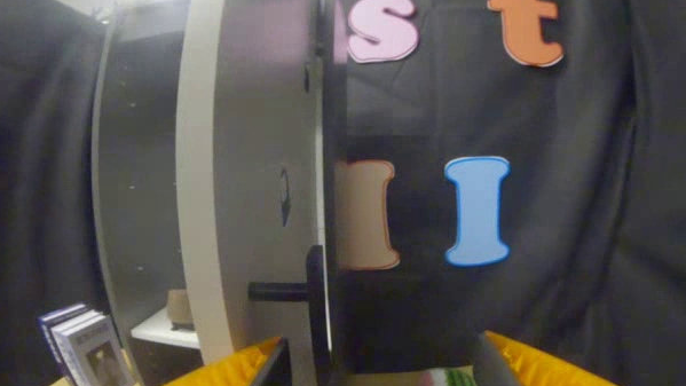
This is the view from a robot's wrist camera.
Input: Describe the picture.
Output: A gripper with yellow-orange fingers faces a dark cabinet with a handle, with books to the left and colorful cut-out letters on black fabric to the right.
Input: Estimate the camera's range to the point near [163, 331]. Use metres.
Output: 0.541 m
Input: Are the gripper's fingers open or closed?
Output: Open
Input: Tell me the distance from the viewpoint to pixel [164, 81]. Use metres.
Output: 0.685 m
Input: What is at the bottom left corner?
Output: Books
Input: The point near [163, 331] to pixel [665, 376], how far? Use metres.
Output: 1.115 m
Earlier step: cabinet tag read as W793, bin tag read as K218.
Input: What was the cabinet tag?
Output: The cabinet tag was W793.
